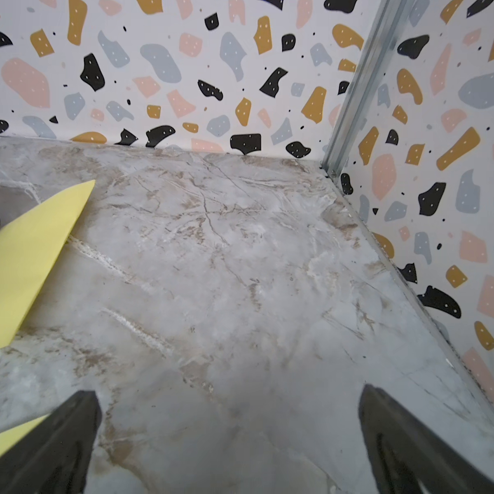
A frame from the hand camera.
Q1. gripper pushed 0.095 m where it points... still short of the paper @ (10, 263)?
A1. Yep

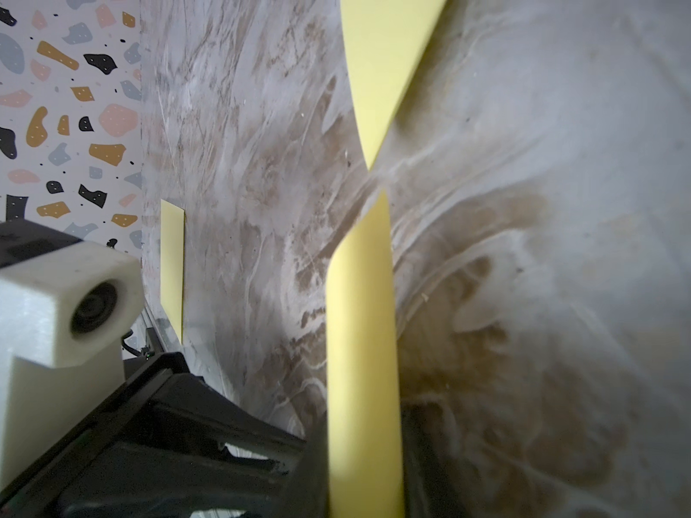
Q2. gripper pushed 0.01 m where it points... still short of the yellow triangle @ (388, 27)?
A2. Yep

